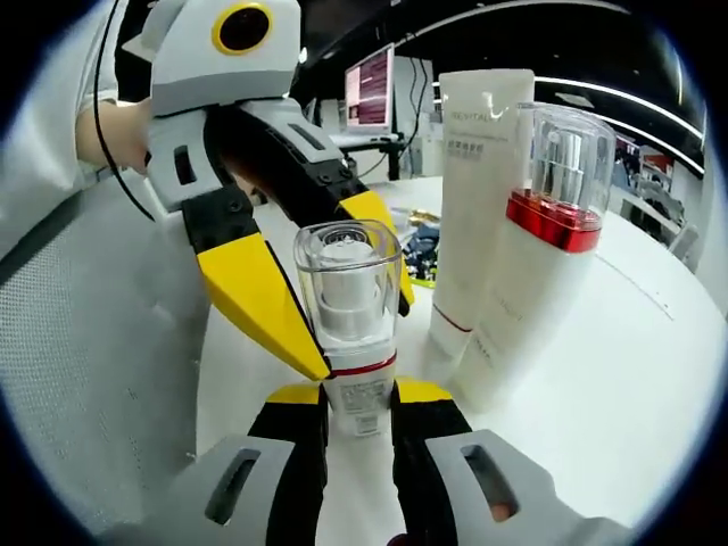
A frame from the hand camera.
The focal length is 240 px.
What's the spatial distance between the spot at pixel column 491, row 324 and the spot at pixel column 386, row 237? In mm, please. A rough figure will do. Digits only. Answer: 75
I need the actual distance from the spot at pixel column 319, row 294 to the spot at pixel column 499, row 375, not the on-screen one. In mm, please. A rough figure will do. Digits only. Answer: 105
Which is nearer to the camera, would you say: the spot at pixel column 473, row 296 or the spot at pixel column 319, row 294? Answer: spot at pixel column 319, row 294
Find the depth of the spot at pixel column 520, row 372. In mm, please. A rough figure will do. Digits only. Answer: 98
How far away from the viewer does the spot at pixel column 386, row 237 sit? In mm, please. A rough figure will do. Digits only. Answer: 70
